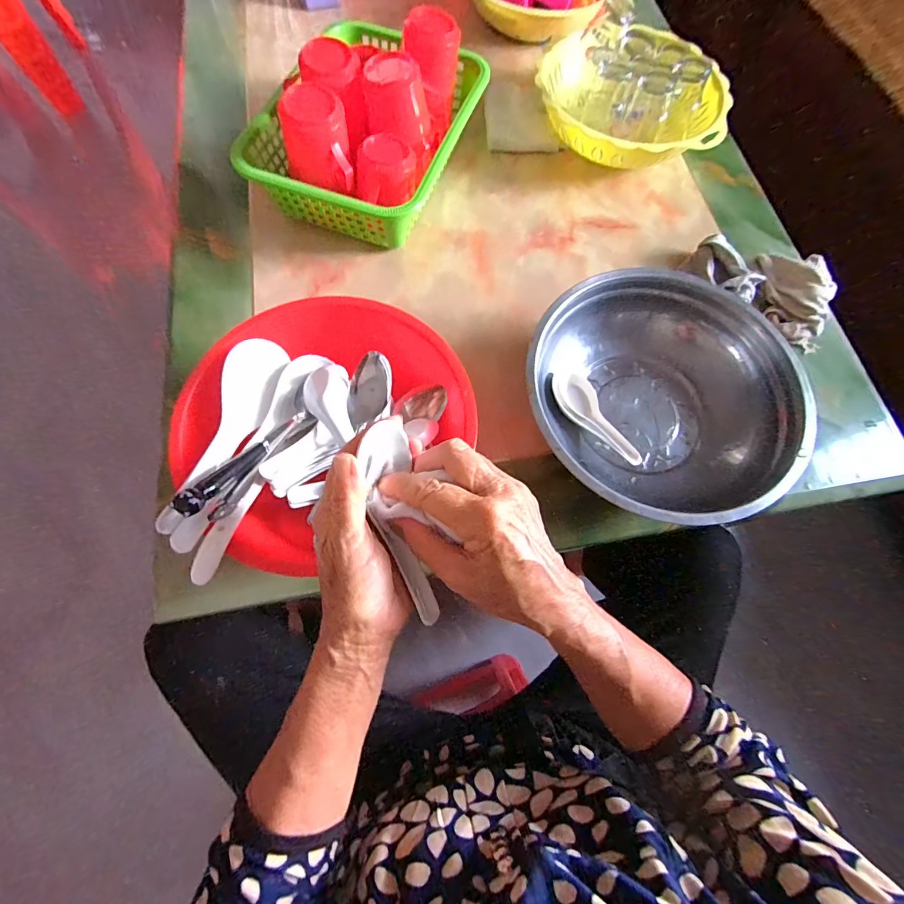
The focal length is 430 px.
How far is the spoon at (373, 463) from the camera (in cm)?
27.5
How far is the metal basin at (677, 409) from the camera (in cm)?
43.1
